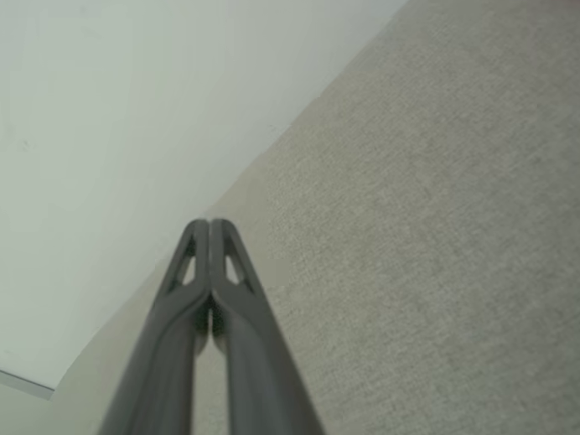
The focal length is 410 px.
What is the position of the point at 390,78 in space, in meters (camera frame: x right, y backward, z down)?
(0.075, -0.330, -0.106)

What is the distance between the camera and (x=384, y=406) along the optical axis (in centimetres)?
19.9

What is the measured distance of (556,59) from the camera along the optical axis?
0.22 m

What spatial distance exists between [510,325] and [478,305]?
0.01 metres

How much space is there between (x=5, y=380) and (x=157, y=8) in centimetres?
105.3

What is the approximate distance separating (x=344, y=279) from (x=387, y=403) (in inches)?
2.91

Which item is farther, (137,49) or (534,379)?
(137,49)

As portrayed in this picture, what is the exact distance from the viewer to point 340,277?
10.10 inches

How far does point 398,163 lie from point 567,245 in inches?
4.28

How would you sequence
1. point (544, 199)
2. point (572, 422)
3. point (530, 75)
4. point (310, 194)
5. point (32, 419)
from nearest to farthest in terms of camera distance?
1. point (572, 422)
2. point (544, 199)
3. point (530, 75)
4. point (310, 194)
5. point (32, 419)

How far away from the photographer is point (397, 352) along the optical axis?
207mm

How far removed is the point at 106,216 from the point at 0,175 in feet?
0.66

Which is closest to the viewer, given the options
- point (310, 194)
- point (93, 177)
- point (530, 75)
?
point (530, 75)

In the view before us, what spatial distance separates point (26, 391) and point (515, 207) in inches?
50.49

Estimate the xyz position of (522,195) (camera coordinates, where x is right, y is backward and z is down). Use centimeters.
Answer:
(10.1, -20.2, -1.0)

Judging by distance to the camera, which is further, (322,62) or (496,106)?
(322,62)

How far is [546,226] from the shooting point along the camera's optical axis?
0.618 feet

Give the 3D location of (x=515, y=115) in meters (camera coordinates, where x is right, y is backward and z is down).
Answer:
(0.110, -0.226, -0.051)

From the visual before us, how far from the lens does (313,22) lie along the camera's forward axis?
581 millimetres

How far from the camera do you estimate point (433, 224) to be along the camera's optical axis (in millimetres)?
228

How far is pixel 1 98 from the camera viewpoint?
1.864 ft

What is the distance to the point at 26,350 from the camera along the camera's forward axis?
3.058 ft
